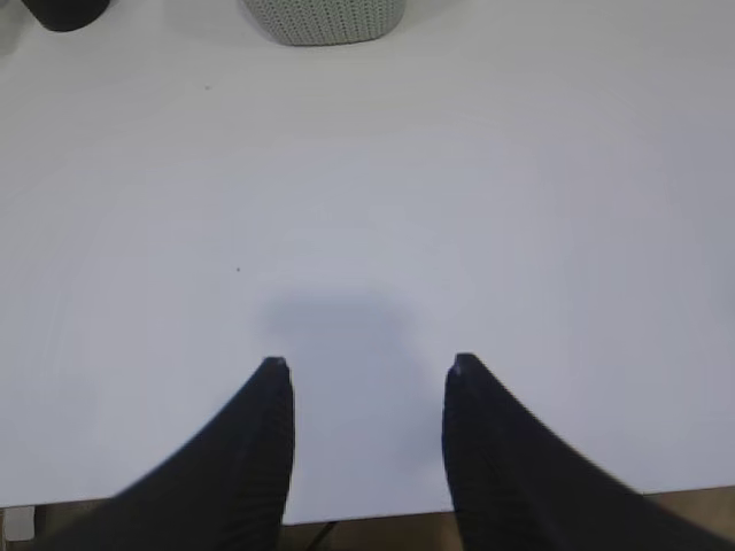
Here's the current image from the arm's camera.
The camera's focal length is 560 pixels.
farther of the spot at pixel <111, 25> and the spot at pixel <371, 424>: The spot at pixel <111, 25>.
range to the spot at pixel <462, 307>: 0.381 metres.
the spot at pixel <296, 123> camera distance: 0.467 metres.
